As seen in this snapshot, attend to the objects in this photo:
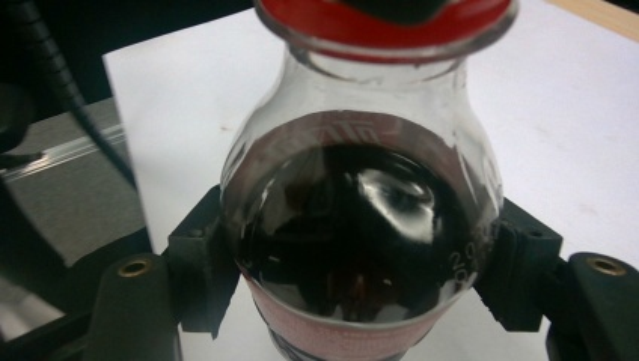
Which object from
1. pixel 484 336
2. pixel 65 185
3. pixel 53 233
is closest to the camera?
pixel 484 336

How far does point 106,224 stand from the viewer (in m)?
1.05

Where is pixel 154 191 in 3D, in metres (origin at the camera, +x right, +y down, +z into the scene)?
(-0.133, 0.009, 0.264)

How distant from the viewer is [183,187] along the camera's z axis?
0.868ft

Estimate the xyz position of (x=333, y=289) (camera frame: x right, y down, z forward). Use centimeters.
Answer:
(0.3, 2.3, 6.9)

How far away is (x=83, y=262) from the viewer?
34.8 centimetres

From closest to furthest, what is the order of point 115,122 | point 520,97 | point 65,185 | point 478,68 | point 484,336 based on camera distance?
point 484,336
point 520,97
point 478,68
point 65,185
point 115,122

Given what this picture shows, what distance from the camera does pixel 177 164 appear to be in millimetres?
280

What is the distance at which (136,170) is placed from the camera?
0.915 feet

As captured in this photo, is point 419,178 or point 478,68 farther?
point 478,68

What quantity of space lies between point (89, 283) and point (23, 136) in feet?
0.49

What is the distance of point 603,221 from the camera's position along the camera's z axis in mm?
220

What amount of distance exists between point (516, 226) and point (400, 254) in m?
0.03

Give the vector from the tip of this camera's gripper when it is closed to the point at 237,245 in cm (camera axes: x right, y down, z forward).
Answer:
(-2.8, 0.9, -3.5)

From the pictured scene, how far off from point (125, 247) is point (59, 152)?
124.4 cm

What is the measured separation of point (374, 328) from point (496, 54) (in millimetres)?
355

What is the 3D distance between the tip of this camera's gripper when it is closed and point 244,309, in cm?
13.0

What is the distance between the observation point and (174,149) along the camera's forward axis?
290 mm

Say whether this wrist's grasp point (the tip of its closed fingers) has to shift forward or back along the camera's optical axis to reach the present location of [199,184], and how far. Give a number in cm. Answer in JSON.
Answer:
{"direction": "forward", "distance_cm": 15.3}

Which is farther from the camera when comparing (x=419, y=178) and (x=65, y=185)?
(x=65, y=185)

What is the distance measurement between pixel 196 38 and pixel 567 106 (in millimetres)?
399

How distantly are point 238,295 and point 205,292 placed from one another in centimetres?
14.5

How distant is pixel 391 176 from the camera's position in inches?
2.61

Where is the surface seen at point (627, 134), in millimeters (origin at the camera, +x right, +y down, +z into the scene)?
(249, -37, 262)

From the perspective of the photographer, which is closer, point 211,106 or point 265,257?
point 265,257

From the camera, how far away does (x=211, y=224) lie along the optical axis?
0.258 feet

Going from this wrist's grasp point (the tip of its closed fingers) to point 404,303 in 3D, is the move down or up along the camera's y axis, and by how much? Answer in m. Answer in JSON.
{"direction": "down", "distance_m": 0.019}
